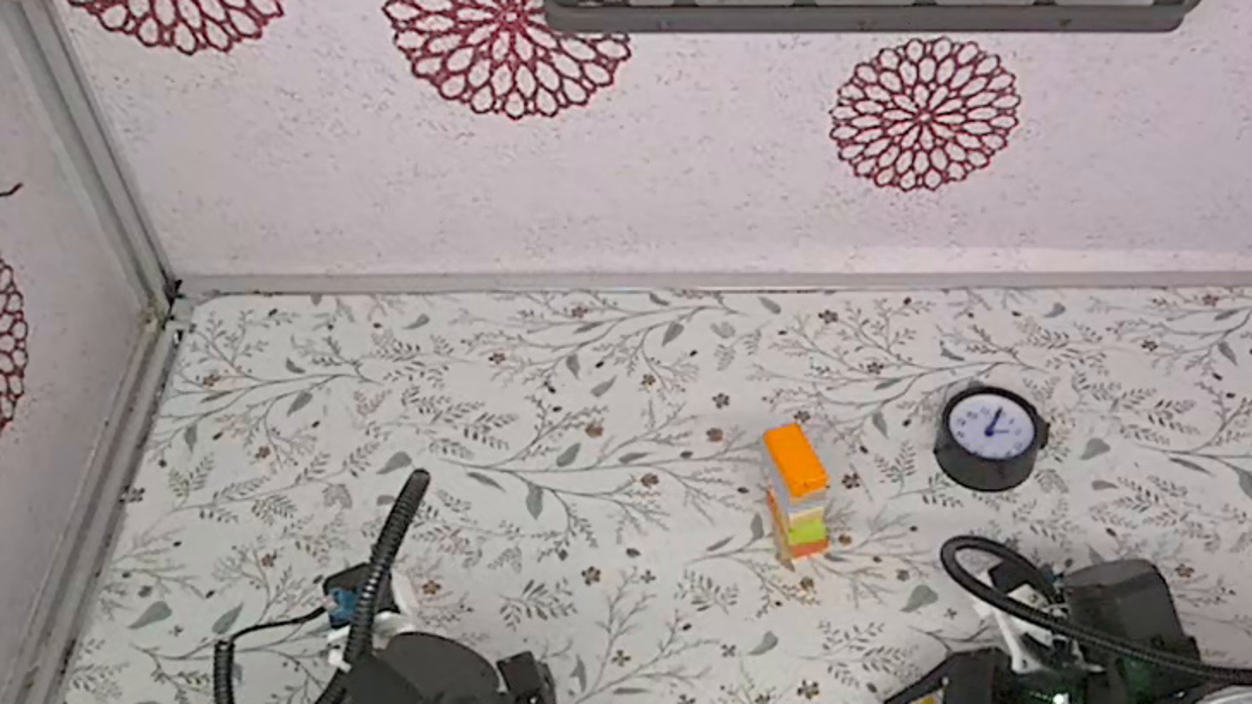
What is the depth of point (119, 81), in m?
1.098
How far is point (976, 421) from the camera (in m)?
1.100
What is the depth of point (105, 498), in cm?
112.2
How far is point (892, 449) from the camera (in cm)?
111.9
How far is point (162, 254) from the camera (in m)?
1.247
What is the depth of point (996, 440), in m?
1.091
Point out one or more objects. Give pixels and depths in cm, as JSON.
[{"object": "black round pressure gauge", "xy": [991, 436], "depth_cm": 109.3}]
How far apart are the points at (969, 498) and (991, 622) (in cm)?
11.6
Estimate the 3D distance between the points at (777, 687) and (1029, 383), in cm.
38.7
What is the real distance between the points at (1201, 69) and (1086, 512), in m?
0.400
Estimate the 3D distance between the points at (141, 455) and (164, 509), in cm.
7.4
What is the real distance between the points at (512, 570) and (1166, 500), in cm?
55.2
